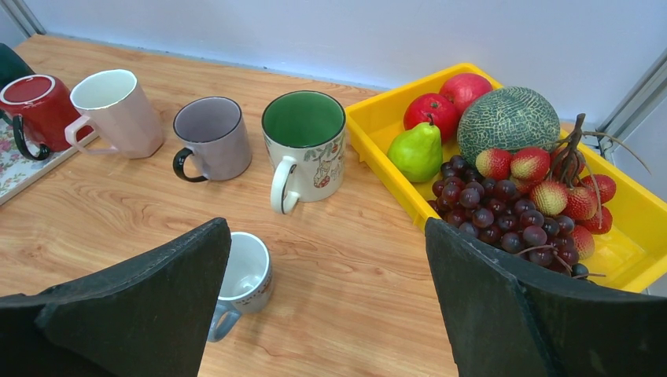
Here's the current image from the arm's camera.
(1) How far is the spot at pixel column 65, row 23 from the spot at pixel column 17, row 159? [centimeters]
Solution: About 40.1 centimeters.
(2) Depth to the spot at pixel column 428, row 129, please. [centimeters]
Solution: About 41.6 centimeters.
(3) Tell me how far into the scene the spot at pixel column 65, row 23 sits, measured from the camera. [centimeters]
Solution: About 73.8 centimeters.
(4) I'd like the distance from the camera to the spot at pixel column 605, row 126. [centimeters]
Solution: About 56.0 centimeters.
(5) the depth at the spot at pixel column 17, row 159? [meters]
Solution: About 0.515 meters.
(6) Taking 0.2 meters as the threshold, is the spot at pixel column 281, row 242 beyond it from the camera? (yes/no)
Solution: Yes.
